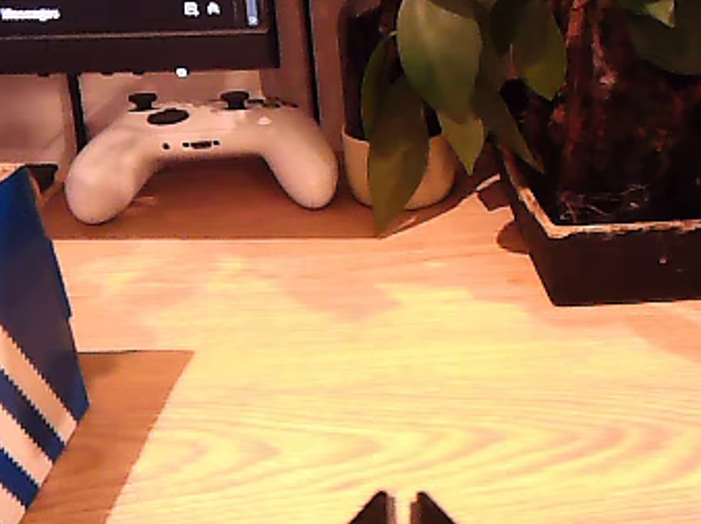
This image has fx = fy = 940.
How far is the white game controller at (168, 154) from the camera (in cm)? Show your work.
Real span ≈ 14.7 cm
Opposite edges: (75, 161), (326, 144)
Apparent span = sqrt((326 - 75)^2 + (161 - 144)^2) = 252 px
Distance = focal length * real span / apparent span = 940 * 14.7 / 252 = 54.8 cm
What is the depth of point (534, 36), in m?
0.412
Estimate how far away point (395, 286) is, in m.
0.474
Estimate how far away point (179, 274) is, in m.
0.498
